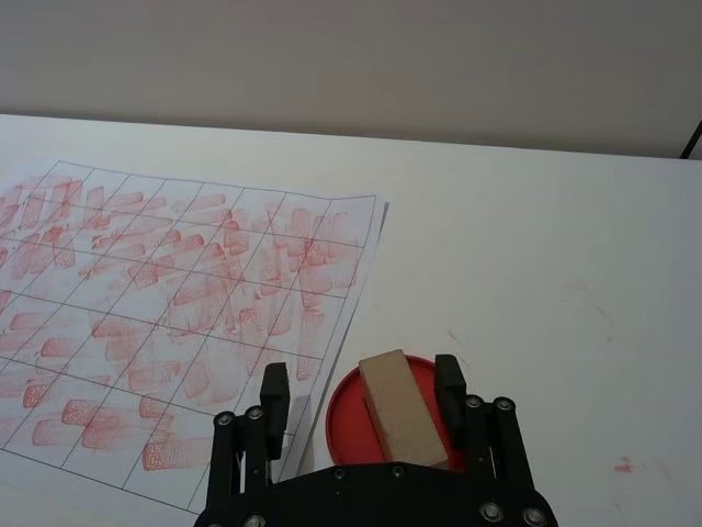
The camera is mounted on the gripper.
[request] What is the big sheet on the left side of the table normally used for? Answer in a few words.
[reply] Writing, drawing or printing on
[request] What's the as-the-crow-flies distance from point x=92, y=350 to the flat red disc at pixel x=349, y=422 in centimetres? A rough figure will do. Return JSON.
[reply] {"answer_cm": 14}
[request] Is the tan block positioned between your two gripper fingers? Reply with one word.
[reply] Yes
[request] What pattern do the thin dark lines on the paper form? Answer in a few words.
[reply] A grid
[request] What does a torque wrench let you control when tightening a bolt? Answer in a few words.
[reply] How much twisting force is applied
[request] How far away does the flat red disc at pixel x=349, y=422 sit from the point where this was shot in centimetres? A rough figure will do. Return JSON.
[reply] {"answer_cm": 19}
